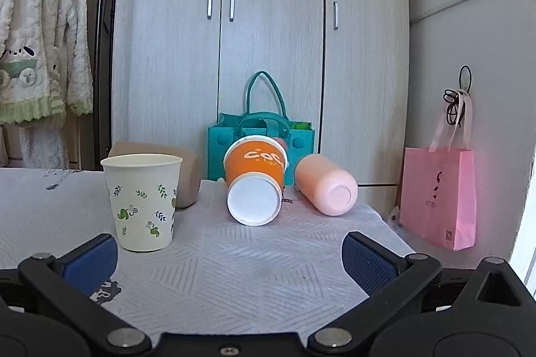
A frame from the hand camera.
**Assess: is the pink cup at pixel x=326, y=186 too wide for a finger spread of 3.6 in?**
No

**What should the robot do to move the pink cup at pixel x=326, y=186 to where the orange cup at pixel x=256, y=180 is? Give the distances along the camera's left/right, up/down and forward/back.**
3.4 in to the left, then 0.4 in up, then 1.3 in back

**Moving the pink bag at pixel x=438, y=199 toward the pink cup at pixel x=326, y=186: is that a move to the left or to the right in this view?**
Left

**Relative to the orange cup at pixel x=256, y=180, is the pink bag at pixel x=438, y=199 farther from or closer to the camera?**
Farther

